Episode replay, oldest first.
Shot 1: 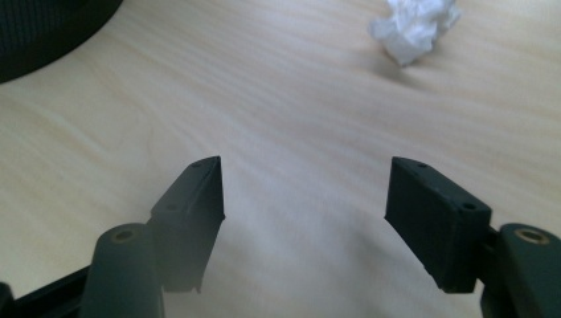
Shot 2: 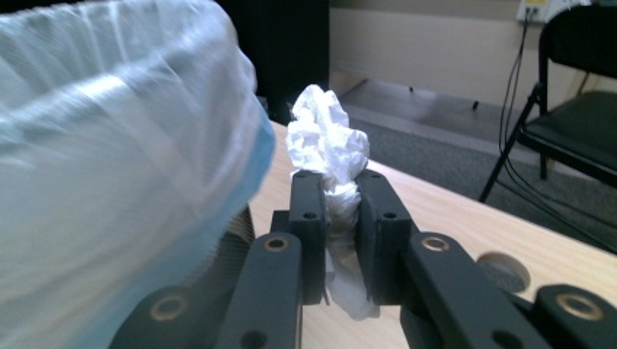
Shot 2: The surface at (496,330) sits 2 inches from the camera.
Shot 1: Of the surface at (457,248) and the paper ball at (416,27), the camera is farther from the paper ball at (416,27).
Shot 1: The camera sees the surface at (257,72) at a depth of 7 inches.
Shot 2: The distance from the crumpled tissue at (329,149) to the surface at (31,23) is 11 inches.
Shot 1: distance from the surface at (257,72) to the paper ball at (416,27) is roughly 4 inches
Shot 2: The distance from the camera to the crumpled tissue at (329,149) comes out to 4 inches.
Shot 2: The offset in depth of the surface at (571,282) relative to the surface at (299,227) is 9 inches.
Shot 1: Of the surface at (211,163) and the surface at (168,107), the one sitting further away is the surface at (168,107).
